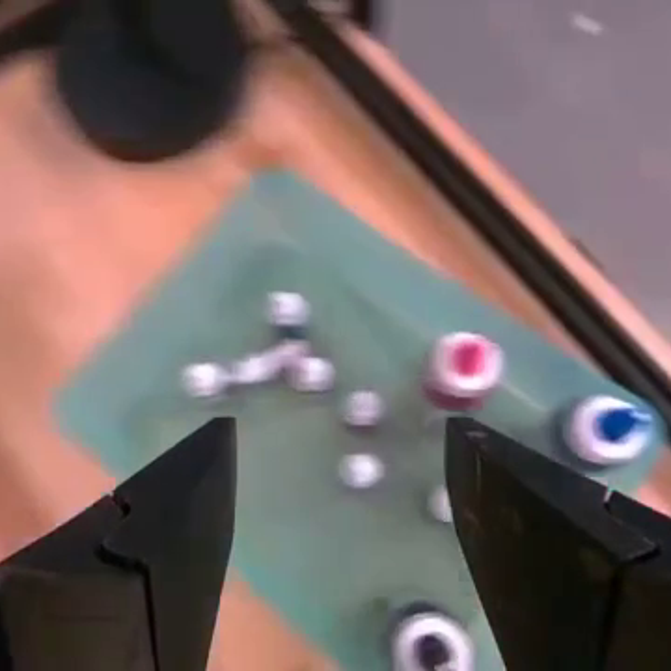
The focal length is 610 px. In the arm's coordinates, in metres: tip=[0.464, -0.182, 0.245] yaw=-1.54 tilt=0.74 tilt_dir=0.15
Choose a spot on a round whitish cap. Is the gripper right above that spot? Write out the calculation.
Round whitish cap: at (468, 355)
Going straight down, the gripper lands at: (351, 534)
Error right in the image ≈ 0.055 m
Error up in the image ≈ 0.069 m
Image right, in the arm's axes = (cos(yaw), sin(yaw)) = (cos(-1.54), sin(-1.54)) = (0.031, -1.000)
Image up, in the arm's axes = (-sin(yaw), cos(yaw)) = (1.000, 0.031)
Move = error right × image right + error up × image up = 0.055 × (0.031, -1.000) + 0.069 × (1.000, 0.031) = (0.071, -0.053) m
New position = tip + move = (0.464, -0.182) + (0.071, -0.053) = (0.535, -0.235) m
Distance to move = √(0.071² + (-0.053)²) = 0.089 m
Lined up (within 0.02 m)? 0.089 ≥ 0.02, so no
